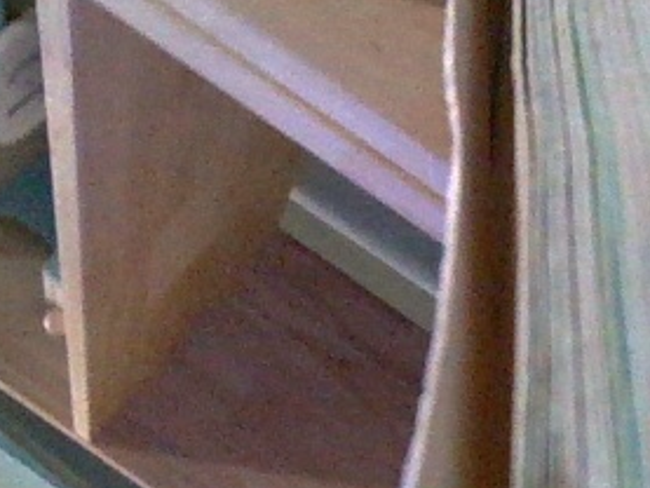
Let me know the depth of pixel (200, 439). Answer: 32.9 in.
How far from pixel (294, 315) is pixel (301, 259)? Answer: 2.4 in.
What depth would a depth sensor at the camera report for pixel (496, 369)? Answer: 2.6 in.
